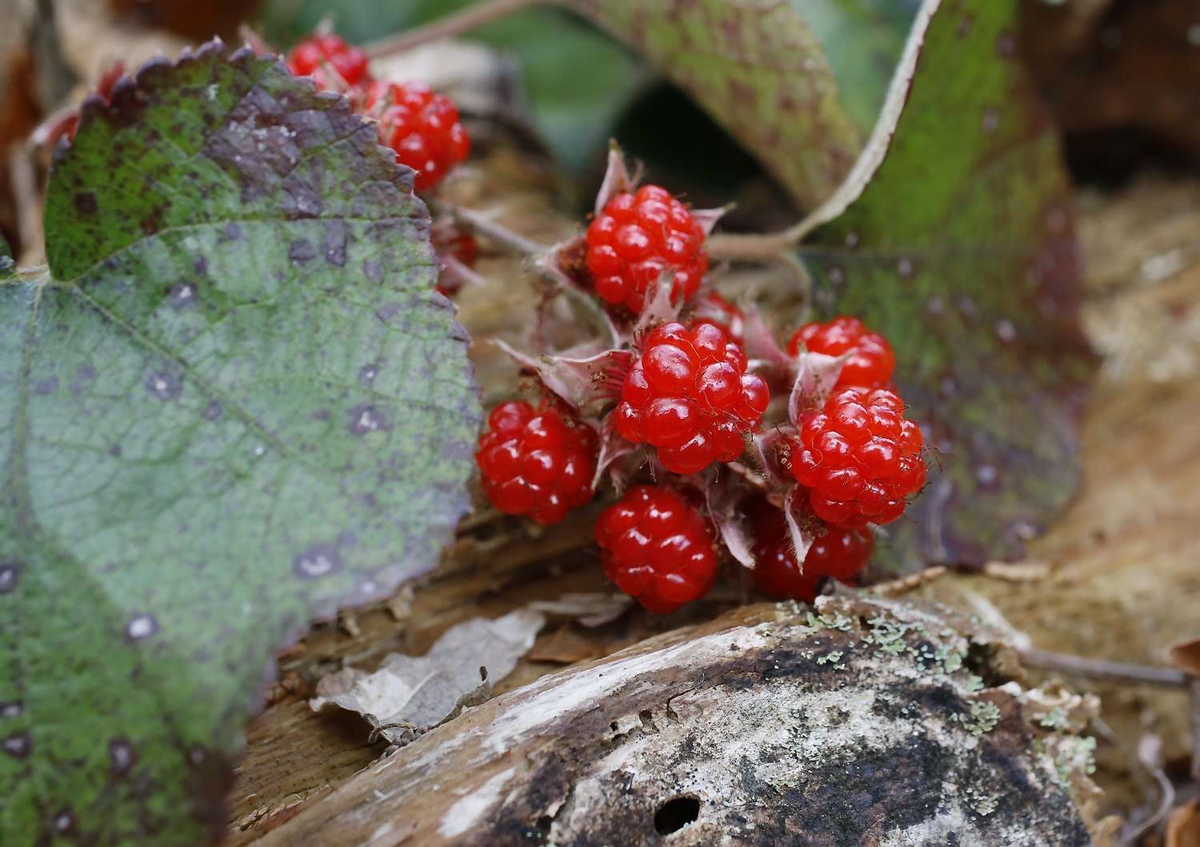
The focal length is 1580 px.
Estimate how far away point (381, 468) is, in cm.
11.2
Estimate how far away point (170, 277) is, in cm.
11.5
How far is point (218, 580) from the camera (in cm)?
10.7
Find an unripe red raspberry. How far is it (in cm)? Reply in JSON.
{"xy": [690, 397], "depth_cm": 11.6}
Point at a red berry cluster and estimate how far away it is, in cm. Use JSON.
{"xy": [705, 427], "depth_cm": 11.8}
